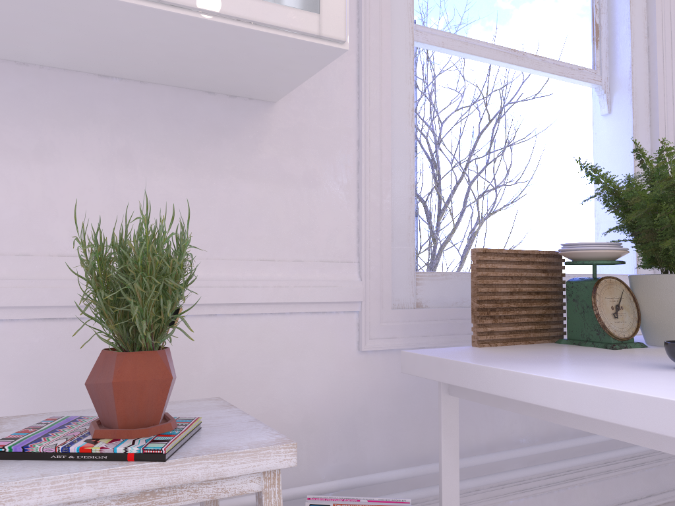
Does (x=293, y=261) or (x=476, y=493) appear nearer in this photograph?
(x=293, y=261)

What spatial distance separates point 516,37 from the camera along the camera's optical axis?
2.13 metres

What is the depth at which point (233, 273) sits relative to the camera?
142cm

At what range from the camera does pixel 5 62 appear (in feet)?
4.01

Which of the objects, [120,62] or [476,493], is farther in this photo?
[476,493]

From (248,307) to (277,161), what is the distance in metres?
0.38

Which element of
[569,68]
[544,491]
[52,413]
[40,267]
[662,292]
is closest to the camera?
[52,413]

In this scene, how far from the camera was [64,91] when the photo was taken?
4.17 ft

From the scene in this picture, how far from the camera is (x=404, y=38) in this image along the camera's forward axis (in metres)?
1.75

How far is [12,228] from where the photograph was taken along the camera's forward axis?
3.98 feet

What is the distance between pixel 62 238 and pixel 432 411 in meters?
1.09

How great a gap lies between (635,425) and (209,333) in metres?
0.93

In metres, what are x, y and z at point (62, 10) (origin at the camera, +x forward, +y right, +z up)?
(1.00, -0.47, 0.41)

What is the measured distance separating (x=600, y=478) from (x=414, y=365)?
3.77 ft

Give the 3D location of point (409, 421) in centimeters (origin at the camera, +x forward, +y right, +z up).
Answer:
(166, 20, -48)

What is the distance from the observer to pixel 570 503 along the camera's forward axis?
6.27 feet

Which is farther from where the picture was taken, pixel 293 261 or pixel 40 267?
pixel 293 261

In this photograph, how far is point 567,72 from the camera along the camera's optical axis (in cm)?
222

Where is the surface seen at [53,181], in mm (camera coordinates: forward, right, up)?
(1254, -609, 153)

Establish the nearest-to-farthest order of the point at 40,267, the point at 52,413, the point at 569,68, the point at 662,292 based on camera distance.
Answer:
the point at 52,413 < the point at 40,267 < the point at 662,292 < the point at 569,68

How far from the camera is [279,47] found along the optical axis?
1153 mm

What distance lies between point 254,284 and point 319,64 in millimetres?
543

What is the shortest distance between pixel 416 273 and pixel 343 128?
48 centimetres
